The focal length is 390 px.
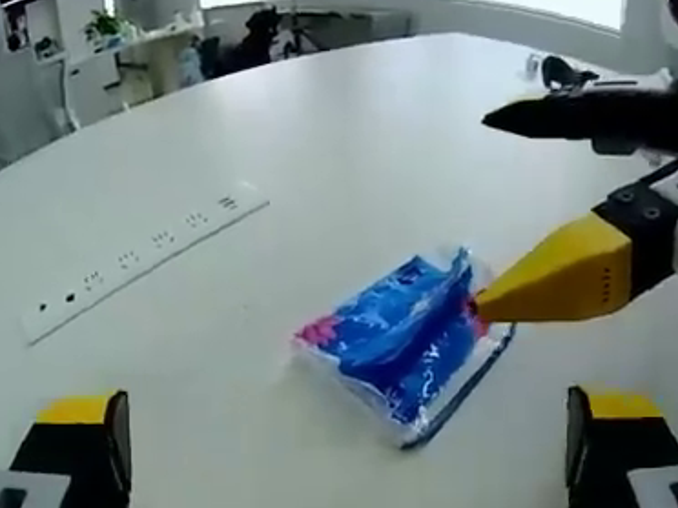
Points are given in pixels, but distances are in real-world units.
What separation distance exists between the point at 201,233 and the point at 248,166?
144mm

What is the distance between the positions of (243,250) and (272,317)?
0.089 metres

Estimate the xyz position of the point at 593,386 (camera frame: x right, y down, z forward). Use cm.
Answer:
(17.8, 9.6, 21.7)

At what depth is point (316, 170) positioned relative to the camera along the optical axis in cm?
46.1

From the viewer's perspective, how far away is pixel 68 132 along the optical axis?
5.112 feet

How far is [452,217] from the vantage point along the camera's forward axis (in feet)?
1.234

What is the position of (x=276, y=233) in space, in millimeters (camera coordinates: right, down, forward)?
(-60, -19, 364)

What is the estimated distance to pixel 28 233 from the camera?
1.253 ft

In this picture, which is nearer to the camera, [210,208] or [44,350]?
[44,350]

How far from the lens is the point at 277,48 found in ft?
7.650

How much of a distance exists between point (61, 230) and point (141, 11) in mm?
5667

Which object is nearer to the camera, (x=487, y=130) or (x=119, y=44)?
(x=487, y=130)

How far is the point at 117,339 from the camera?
264 mm

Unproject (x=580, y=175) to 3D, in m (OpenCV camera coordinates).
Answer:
(0.332, -0.102, 0.447)

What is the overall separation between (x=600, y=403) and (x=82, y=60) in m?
3.112

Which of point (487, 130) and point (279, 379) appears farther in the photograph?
point (487, 130)

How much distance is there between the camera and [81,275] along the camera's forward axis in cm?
32.0

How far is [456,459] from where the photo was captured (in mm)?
193

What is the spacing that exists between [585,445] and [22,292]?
17.71 inches

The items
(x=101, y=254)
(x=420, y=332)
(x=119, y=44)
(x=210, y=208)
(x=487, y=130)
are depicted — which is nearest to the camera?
(x=420, y=332)

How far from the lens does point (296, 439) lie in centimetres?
20.9

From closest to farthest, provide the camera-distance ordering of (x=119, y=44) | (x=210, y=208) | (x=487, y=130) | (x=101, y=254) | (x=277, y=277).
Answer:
(x=277, y=277), (x=101, y=254), (x=210, y=208), (x=487, y=130), (x=119, y=44)

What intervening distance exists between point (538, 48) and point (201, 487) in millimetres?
2323
